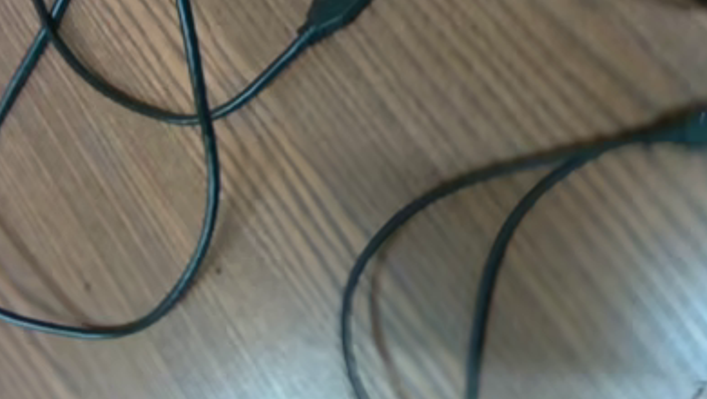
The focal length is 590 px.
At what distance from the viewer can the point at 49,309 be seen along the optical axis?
296 millimetres

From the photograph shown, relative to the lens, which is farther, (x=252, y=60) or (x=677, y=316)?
(x=252, y=60)

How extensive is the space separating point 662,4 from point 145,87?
0.216 meters

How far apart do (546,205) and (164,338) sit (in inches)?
7.05

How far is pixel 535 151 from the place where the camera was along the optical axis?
216 millimetres

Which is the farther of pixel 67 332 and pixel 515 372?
pixel 67 332

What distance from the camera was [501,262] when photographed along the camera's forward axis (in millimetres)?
220

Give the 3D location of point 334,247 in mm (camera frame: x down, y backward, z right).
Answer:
(20, -244, -7)

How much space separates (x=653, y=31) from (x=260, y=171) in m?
0.162

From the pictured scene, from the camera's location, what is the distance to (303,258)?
24.9 cm

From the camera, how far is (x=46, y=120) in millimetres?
297

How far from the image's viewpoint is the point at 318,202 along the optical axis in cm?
24.7

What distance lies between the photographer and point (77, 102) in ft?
0.953

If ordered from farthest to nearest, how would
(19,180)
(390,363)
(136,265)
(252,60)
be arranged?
(19,180) > (136,265) > (252,60) > (390,363)

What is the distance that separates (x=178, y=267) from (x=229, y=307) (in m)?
0.031

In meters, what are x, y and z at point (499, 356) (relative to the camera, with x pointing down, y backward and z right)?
(0.060, -0.220, 0.056)

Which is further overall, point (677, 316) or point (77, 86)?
point (77, 86)

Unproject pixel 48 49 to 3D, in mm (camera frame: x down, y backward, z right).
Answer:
(-71, -297, -144)

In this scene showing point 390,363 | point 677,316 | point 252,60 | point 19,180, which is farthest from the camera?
point 19,180

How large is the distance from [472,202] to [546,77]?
2.11 inches

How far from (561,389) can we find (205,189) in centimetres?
17.0

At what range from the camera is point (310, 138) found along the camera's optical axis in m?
0.248

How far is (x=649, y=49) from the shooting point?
203 mm
